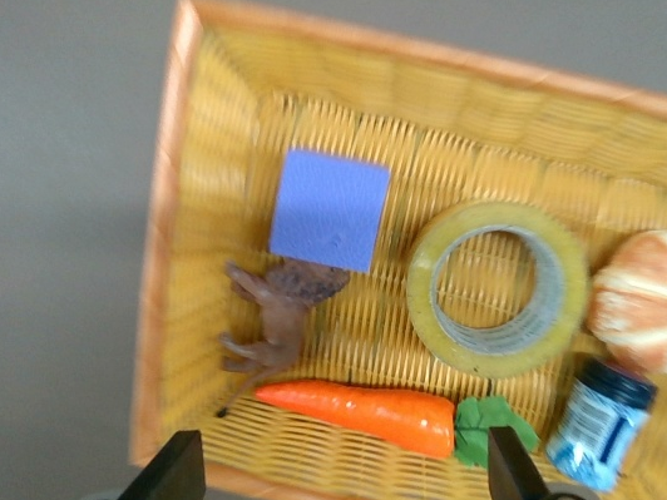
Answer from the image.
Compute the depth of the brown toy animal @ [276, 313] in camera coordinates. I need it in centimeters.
32.3 centimeters
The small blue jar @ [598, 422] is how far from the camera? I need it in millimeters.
314 millimeters
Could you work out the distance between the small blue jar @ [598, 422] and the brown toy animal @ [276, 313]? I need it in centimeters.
22.3 centimeters
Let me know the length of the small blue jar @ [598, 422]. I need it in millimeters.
78 millimeters
